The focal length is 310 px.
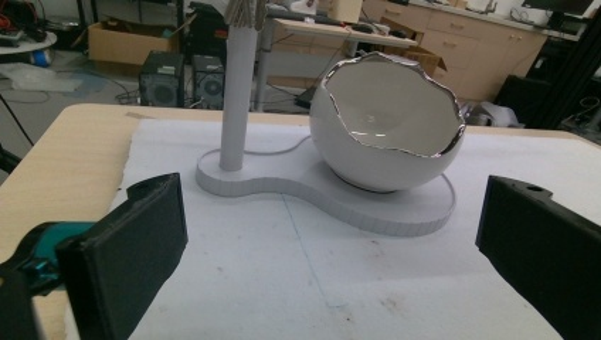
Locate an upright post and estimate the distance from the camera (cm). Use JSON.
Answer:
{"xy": [237, 91], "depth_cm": 23.7}

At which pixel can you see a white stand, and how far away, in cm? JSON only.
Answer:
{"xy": [333, 197], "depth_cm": 26.8}

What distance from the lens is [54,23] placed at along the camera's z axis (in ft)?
7.99

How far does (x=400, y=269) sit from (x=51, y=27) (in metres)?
3.18

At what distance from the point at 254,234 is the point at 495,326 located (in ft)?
0.58

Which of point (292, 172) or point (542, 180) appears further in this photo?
point (542, 180)

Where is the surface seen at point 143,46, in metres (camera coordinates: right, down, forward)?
(-1.112, -0.881, 2.168)

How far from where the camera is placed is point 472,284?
233 millimetres

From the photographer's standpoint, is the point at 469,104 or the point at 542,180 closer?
the point at 542,180

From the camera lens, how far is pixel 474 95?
10.071 ft

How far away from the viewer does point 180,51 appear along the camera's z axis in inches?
97.32

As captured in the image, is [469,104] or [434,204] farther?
[469,104]

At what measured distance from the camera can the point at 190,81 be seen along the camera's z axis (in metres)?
1.96

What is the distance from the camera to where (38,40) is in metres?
2.14

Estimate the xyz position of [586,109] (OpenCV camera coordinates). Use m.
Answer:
(2.483, -0.525, 2.660)

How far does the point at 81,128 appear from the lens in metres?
0.35

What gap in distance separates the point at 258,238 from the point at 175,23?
3053 millimetres

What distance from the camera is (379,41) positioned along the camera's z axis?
158.5 centimetres

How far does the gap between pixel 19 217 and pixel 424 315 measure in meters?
0.30

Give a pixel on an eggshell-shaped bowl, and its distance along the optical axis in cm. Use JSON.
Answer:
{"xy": [386, 121], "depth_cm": 32.5}
